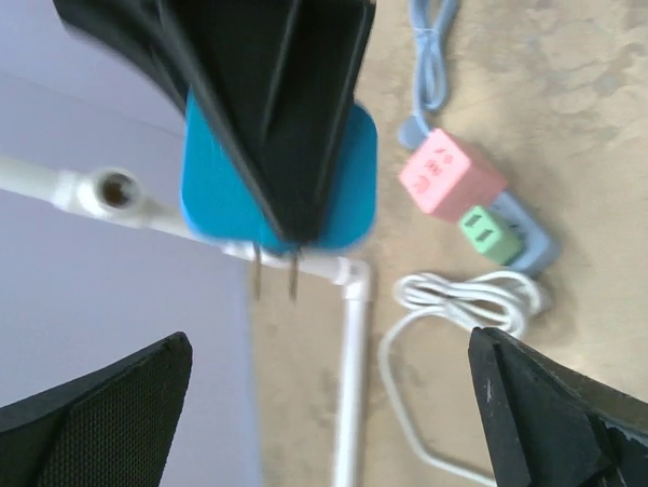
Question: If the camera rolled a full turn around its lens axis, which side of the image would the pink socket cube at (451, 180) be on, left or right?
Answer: right

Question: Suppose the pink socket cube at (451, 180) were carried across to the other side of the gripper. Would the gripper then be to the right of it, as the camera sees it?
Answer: yes

